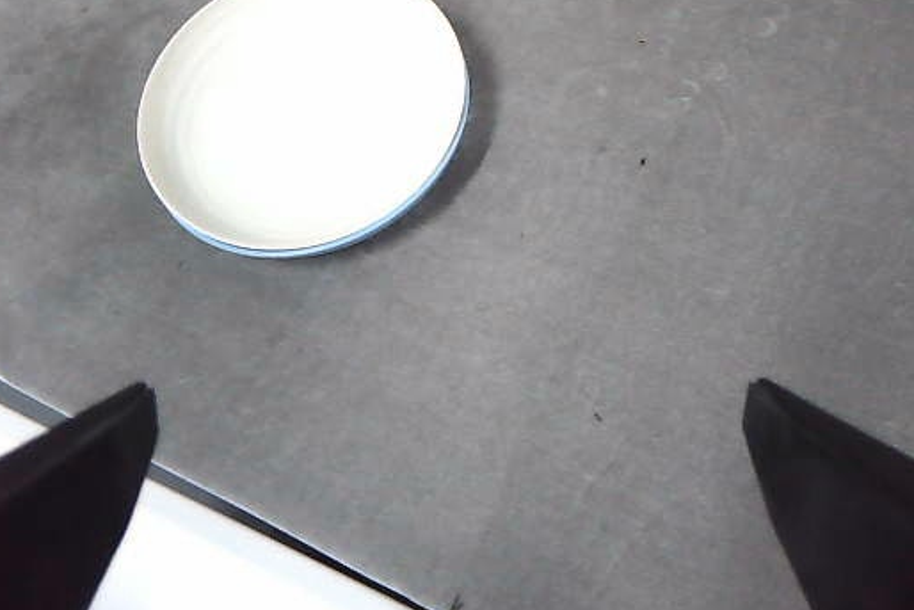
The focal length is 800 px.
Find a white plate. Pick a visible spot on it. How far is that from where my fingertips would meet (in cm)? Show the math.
Where the fingertips would meet: pixel (456, 406), depth ≈ 12.3 cm
White plate: pixel (303, 109), depth ≈ 50.3 cm
Ahead = object depth - fingertip depth = 50.3 - 12.3 = 38.0 cm
Right of the fingertips ≈ -9.3 cm
Down from the fingertips ≈ -9.6 cm
Distance = sqrt(ahead^2 + right^2 + down^2) = sqrt(38.0^2 + (-9.3)^2 + (-9.6)^2) = 40.3 cm
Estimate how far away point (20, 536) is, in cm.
9.0
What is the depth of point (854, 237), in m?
0.41
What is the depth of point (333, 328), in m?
0.44
